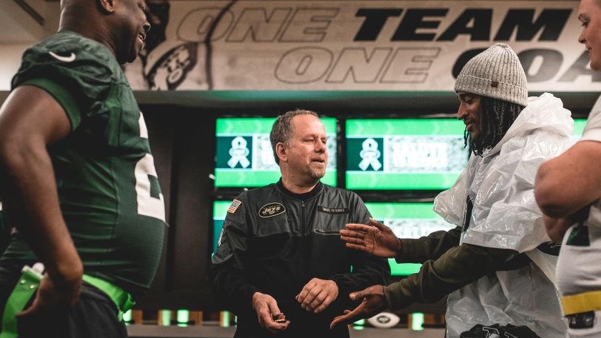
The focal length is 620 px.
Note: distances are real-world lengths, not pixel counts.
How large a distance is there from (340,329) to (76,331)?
1.33m

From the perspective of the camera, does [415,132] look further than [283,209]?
Yes

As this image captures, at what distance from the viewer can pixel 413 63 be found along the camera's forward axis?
4.60 meters

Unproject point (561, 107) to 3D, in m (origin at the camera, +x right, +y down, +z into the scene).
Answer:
(0.80, -0.19, 1.86)

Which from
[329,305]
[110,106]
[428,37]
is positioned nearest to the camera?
[110,106]

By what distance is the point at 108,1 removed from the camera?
4.27 ft

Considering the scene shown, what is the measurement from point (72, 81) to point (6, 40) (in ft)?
13.7

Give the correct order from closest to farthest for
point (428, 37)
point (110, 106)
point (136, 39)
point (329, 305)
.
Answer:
point (110, 106)
point (136, 39)
point (329, 305)
point (428, 37)

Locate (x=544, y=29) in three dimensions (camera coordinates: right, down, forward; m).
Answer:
(1.85, -1.05, 4.57)

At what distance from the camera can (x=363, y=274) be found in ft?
7.58

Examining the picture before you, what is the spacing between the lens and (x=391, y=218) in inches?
187

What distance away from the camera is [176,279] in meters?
4.94

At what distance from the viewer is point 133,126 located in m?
1.22

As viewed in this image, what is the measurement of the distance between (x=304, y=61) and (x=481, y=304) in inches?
123

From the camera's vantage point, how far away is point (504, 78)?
1931 millimetres

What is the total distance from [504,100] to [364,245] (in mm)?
704

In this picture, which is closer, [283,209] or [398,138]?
[283,209]

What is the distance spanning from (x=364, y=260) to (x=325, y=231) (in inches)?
7.4

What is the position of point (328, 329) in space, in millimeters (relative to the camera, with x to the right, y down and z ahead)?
(102, 581, 2273)

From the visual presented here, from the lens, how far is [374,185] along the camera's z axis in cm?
479

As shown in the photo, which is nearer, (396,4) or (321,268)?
(321,268)

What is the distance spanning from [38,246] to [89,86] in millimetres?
292

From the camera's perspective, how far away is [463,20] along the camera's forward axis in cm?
463
